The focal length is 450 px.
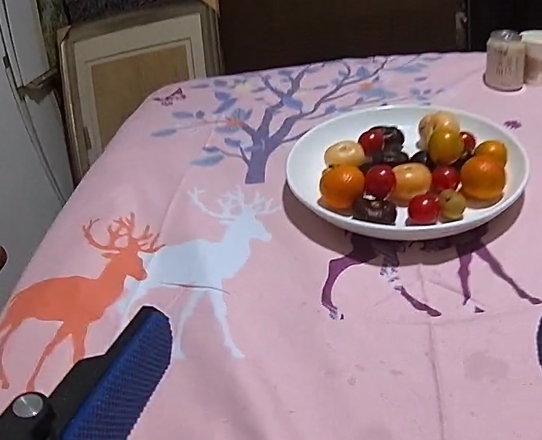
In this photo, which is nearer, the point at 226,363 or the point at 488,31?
the point at 226,363

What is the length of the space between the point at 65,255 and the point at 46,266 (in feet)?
0.086

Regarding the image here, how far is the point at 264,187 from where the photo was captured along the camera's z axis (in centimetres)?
51.0

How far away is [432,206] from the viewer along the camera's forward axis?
38.5cm

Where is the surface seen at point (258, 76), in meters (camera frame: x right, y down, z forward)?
(-0.029, -0.265, 0.812)

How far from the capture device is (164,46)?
4.812 feet

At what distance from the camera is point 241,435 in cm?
26.9

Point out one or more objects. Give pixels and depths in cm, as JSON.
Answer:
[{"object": "pink deer-print cloth", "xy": [360, 398], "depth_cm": 28.0}]

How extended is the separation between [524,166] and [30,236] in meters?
1.590

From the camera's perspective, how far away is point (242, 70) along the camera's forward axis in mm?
1527

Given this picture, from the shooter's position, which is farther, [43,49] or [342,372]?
[43,49]

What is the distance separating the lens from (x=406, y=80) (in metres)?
0.702

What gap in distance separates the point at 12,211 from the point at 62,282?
1.227 m

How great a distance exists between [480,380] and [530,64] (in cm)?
58.4

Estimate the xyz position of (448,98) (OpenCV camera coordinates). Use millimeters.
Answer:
(270, -188, 636)

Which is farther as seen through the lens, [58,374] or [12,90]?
[12,90]

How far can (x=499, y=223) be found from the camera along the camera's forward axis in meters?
0.388

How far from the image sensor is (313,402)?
0.284m
